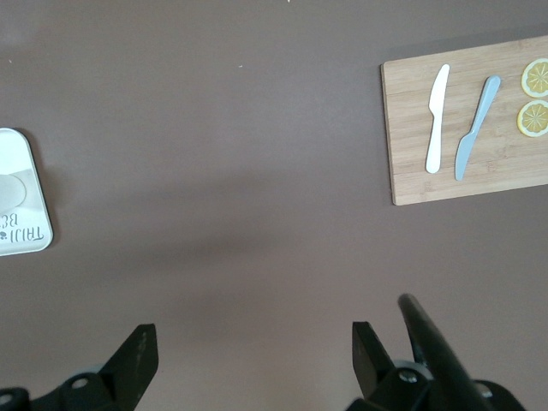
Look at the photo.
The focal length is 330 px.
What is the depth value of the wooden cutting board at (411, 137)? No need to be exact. Approx. 22 in
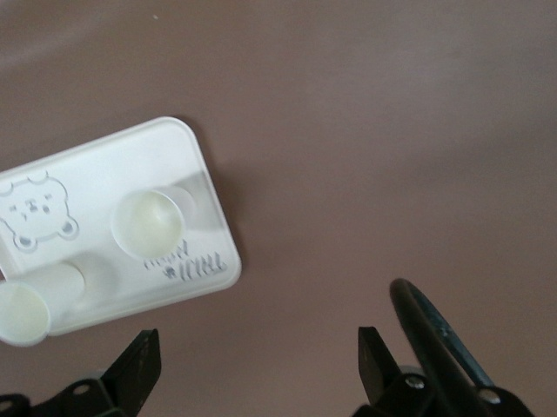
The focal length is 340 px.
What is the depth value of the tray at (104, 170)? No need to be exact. Approx. 16 in
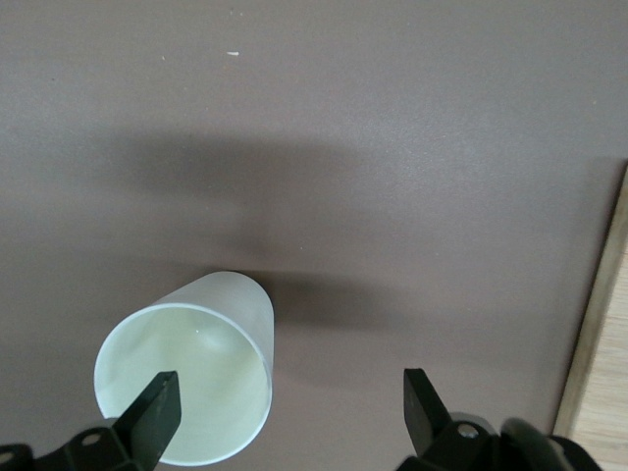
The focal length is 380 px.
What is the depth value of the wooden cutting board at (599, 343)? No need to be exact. Approx. 9 in
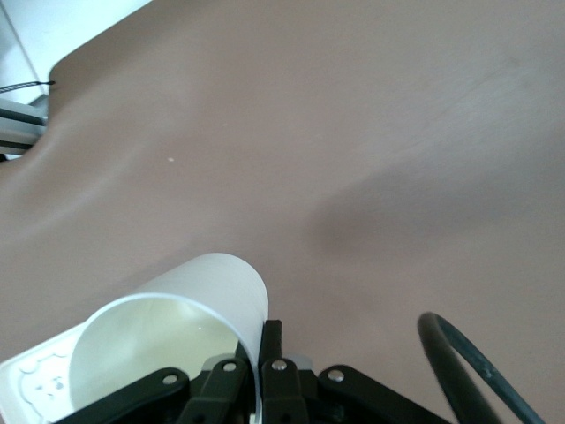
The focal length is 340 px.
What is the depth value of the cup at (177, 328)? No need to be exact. Approx. 7 in
